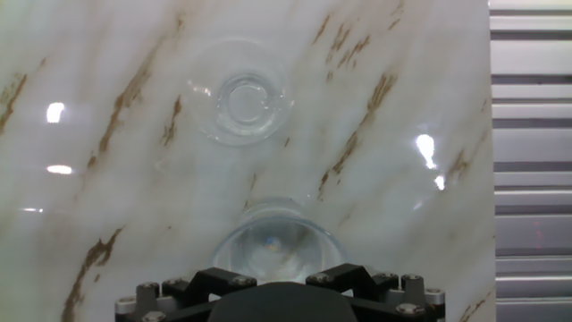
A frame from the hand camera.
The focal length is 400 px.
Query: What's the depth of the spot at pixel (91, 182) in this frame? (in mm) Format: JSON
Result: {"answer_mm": 357}
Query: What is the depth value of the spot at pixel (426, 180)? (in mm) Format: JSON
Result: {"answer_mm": 363}
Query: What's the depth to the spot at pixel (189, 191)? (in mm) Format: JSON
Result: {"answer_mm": 359}
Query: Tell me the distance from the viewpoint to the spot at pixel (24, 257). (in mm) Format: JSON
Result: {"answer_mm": 358}
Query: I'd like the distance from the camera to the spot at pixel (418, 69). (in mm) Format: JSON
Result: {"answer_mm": 359}
